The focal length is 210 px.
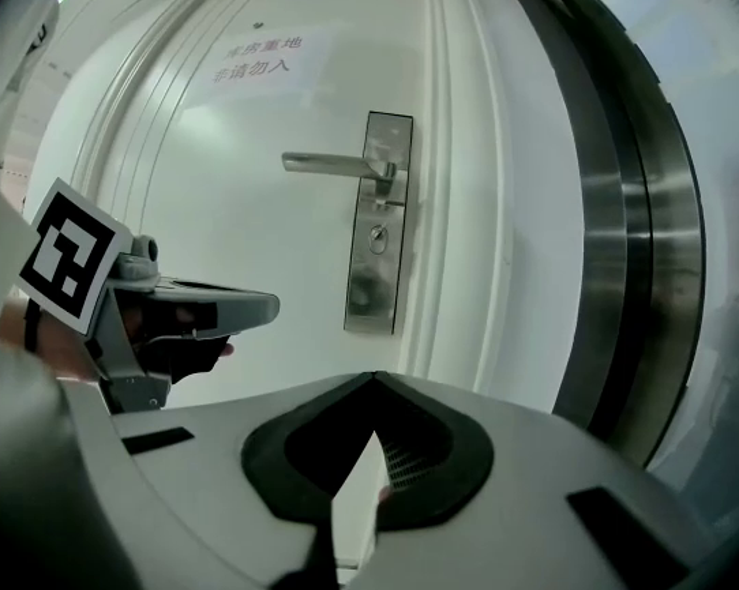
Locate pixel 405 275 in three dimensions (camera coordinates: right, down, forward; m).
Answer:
(0.049, -0.025, 0.273)

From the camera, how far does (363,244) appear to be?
10.44 inches

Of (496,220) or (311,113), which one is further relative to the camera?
(311,113)

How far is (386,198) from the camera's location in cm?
25.4

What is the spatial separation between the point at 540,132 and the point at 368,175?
300mm

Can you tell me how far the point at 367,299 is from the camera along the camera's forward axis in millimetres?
275

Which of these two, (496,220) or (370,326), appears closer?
(496,220)

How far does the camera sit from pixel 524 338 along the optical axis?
24.5 centimetres

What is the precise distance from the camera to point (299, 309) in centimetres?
28.5

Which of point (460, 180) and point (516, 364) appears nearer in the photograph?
point (460, 180)

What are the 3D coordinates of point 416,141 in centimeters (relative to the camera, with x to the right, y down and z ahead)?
(6.9, -22.6, 25.0)

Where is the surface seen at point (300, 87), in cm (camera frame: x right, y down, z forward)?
(-12.0, -34.4, 23.8)

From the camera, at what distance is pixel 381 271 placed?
269 millimetres

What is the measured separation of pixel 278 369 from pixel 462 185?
367mm

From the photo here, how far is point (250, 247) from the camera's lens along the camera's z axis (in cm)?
27.4

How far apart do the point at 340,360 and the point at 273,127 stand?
1.239 ft

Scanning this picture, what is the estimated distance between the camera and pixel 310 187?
0.865 feet

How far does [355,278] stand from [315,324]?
8.7 centimetres

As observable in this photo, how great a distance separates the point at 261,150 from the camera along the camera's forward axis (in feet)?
0.83

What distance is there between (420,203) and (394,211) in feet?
0.12

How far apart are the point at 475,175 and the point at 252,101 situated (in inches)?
15.20
